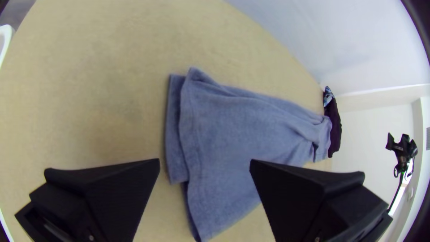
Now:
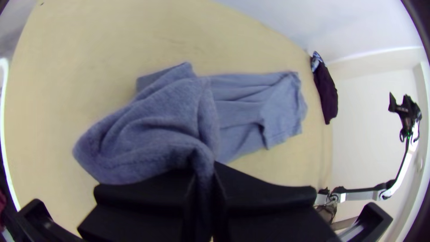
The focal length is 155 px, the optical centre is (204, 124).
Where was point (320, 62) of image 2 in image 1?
[333, 98]
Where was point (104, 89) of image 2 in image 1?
[147, 105]
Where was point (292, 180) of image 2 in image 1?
hidden
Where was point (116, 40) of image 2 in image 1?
[167, 41]
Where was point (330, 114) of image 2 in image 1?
[333, 148]
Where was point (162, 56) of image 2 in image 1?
[217, 77]
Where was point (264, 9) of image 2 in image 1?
[293, 41]
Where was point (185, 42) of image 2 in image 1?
[238, 66]
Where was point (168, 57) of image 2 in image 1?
[223, 79]
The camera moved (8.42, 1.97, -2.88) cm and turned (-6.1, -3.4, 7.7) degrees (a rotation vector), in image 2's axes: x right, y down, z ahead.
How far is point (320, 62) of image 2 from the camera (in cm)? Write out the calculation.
Match in image 1: (333, 98)
Lens distortion: too large to triangulate
Estimated depth ≈ 48.1 cm
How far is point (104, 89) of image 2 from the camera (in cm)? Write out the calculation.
Match in image 1: (147, 105)
Lens distortion: too large to triangulate
Estimated depth ≈ 17.3 cm
